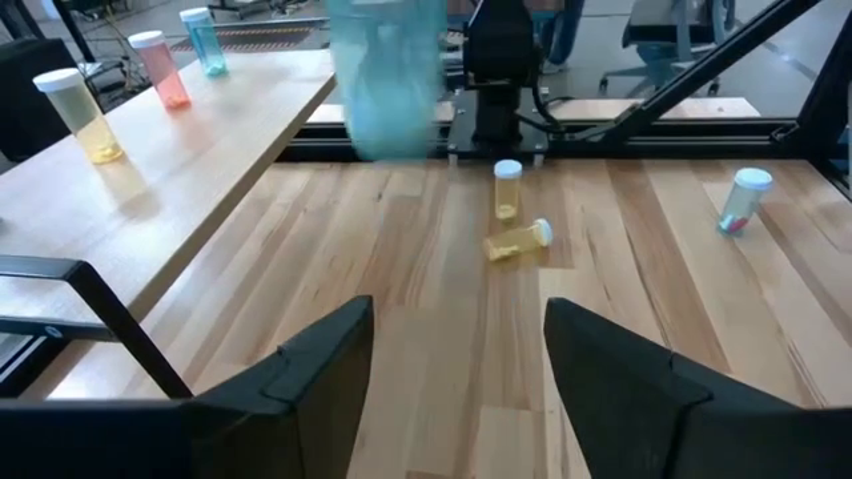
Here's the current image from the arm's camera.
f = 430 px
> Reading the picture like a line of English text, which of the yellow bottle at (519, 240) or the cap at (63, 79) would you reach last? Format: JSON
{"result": "the yellow bottle"}
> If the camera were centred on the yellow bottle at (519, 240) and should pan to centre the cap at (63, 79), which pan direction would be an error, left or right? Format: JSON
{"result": "right"}
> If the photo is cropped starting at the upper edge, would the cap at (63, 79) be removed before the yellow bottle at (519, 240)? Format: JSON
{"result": "yes"}
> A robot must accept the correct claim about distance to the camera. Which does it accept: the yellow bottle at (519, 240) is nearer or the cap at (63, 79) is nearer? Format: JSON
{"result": "the cap is nearer"}
